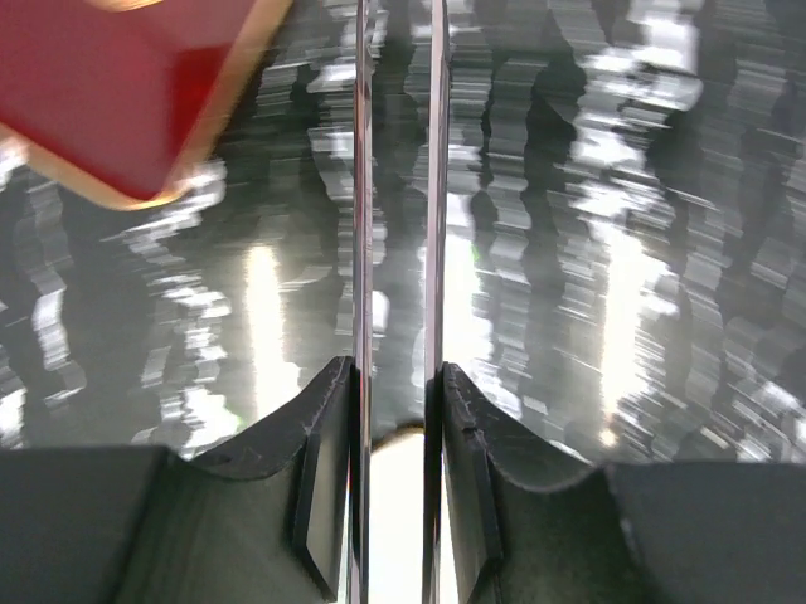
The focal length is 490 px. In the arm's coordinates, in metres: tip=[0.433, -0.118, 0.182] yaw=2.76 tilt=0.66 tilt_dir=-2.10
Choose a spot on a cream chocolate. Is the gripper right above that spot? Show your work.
Cream chocolate: at (398, 491)
Spot straight below the gripper: (372, 281)
Offset right in the picture ≈ 0.019 m
Offset up in the picture ≈ -0.151 m
Picture right, in the arm's axes = (cos(yaw), sin(yaw)) = (cos(2.76), sin(2.76)) = (-0.928, 0.372)
Picture up, in the arm's axes = (-sin(yaw), cos(yaw)) = (-0.372, -0.928)
Move = offset right * picture right + offset up * picture up = 0.019 * (-0.928, 0.372) + (-0.151) * (-0.372, -0.928) = (0.039, 0.147) m
Goal = tip + move = (0.433, -0.118) + (0.039, 0.147) = (0.472, 0.029) m
Length of the move = sqrt(0.039^2 + 0.147^2) = 0.152 m
Lined up (within 0.02 m)? 0.152 >= 0.02, so no
